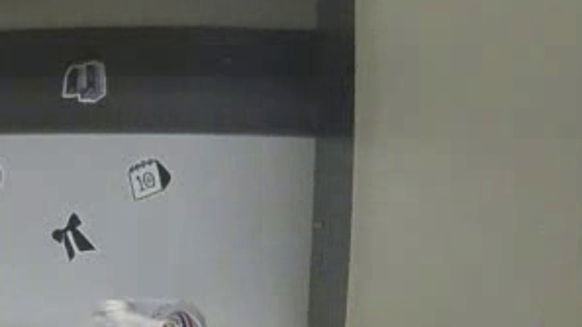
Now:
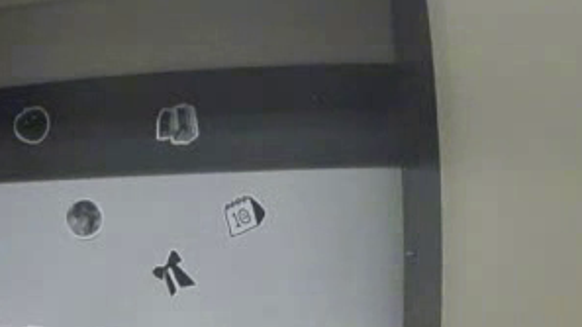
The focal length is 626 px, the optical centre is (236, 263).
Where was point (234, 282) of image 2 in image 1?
[134, 249]
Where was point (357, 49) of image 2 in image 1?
[279, 15]
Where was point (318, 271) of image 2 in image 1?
[220, 241]
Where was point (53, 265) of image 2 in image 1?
out of view
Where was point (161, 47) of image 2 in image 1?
[75, 4]
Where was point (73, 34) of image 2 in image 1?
out of view
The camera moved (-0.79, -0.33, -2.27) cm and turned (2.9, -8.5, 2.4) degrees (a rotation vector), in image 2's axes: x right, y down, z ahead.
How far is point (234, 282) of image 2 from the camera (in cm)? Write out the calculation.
Match in image 1: (134, 249)
Lens distortion: small
With the camera's turn undone = (134, 249) rotated by (-2.9, 8.5, -2.4) degrees = (228, 283)
Parallax in x = 228 - 234 = -6 px, too small to triangulate
Estimated depth ~ 64.4 cm
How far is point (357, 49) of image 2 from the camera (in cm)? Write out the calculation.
Match in image 1: (279, 15)
Lens distortion: too large to triangulate
Estimated depth ~ 61.1 cm
